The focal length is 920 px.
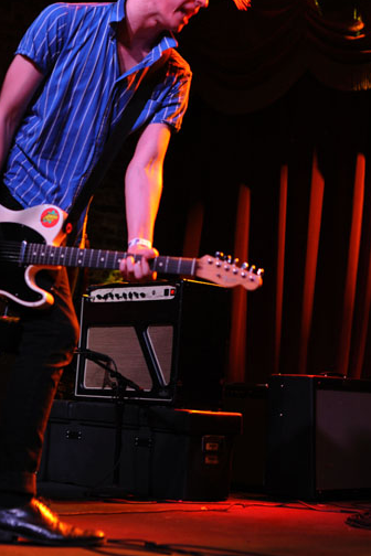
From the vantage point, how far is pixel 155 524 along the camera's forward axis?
343cm

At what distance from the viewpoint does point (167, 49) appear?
2826 millimetres

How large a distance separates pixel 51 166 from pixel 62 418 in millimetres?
2630

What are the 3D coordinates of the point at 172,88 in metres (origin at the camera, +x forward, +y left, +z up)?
(2.92, 0.04, 0.61)

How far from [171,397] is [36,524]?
2.17 m

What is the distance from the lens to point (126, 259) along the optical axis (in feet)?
8.27

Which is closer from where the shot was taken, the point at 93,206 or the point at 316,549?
the point at 316,549

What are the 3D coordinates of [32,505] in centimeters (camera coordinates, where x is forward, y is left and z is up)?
(255, 42, -63)

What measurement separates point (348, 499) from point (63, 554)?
2.68m

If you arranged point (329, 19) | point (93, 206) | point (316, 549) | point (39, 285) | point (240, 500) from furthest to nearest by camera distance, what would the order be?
point (93, 206) > point (329, 19) > point (240, 500) > point (316, 549) > point (39, 285)

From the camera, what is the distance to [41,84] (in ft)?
8.79

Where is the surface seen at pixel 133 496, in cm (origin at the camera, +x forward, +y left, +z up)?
(446, 25, -105)

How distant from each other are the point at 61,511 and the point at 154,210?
150cm

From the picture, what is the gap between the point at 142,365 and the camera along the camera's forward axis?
4.94 m

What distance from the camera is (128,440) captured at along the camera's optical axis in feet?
15.4

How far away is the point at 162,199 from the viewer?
299 inches

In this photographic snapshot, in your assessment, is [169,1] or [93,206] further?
[93,206]

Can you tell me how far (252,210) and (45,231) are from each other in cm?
463

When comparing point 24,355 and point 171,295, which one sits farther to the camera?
point 171,295

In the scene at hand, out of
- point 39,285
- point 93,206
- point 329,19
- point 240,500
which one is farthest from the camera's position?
point 93,206

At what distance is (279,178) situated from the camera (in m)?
6.88

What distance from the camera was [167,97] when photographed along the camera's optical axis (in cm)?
291

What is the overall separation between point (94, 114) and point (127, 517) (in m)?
1.67
